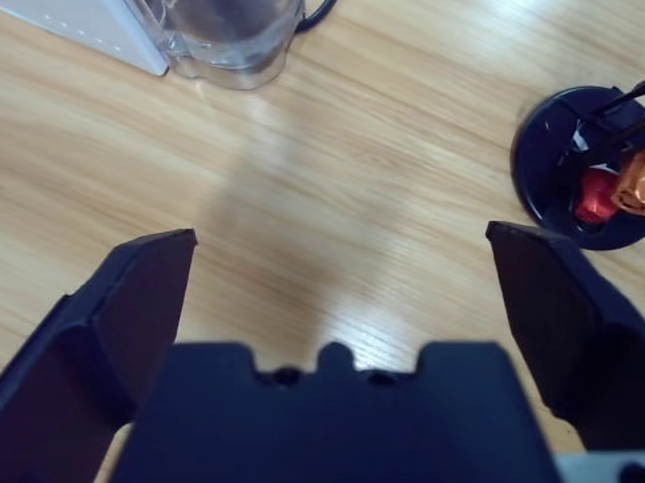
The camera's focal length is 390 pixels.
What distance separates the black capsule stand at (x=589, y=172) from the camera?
229 millimetres

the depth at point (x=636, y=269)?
259 millimetres

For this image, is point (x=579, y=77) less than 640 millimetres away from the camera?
yes

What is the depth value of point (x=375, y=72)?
268 millimetres

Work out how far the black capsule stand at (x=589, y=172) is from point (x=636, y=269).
86 millimetres

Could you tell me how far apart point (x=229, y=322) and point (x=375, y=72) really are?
191 millimetres

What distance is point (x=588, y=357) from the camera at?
75 millimetres

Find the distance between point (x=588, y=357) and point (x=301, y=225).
196 millimetres

